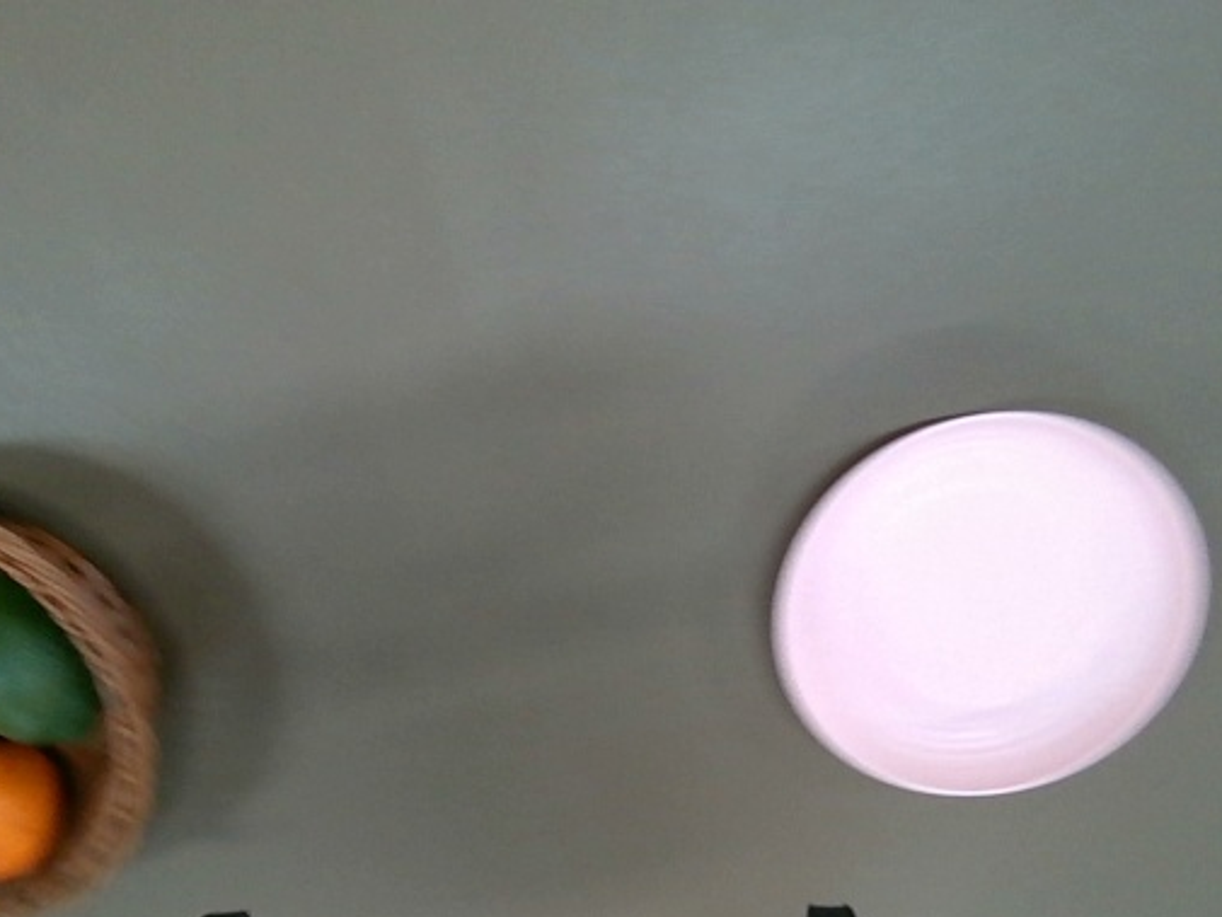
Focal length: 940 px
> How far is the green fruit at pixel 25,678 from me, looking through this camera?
44.0 cm from the camera.
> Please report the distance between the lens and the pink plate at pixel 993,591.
I'd estimate 46.3 cm.
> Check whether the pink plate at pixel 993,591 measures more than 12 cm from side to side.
yes
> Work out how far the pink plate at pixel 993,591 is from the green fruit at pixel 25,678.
Around 47.0 cm, point to point.
